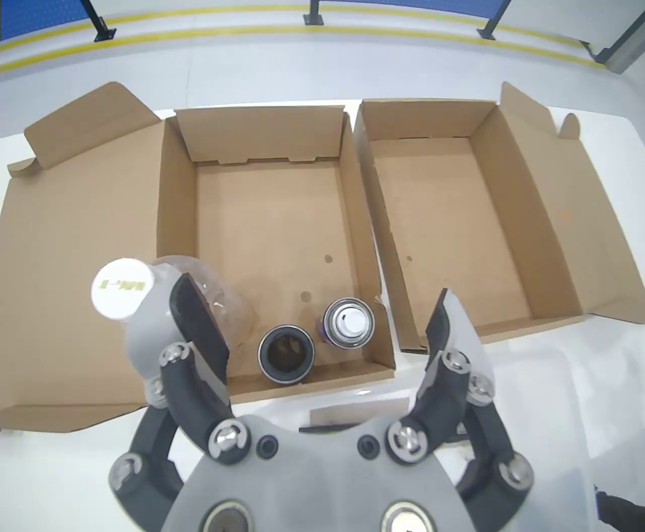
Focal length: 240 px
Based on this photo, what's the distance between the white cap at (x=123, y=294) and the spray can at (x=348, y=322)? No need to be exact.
About 14 cm.

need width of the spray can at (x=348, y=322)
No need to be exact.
About 4 cm.

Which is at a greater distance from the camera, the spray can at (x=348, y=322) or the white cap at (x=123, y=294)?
The spray can.

